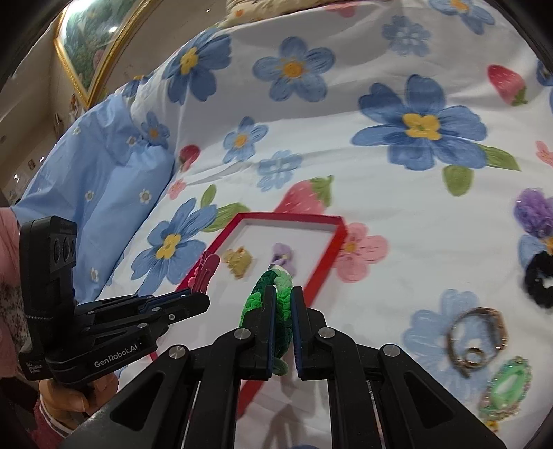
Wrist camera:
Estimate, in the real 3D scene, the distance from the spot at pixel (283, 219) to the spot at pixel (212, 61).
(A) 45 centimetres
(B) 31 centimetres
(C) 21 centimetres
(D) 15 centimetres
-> A
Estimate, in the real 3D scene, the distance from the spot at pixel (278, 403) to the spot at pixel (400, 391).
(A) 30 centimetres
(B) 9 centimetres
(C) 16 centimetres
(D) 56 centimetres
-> C
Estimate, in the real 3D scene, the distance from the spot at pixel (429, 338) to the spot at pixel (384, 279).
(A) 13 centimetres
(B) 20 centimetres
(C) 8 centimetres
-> C
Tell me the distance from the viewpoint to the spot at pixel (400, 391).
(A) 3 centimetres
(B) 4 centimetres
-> B
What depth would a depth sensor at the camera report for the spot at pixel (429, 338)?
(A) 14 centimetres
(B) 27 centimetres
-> A
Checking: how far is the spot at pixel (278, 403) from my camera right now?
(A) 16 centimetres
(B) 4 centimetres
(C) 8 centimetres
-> A
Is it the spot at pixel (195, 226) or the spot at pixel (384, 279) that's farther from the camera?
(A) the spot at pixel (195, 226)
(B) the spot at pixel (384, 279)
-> A
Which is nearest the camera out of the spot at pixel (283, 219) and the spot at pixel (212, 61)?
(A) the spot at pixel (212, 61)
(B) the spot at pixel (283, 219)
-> B
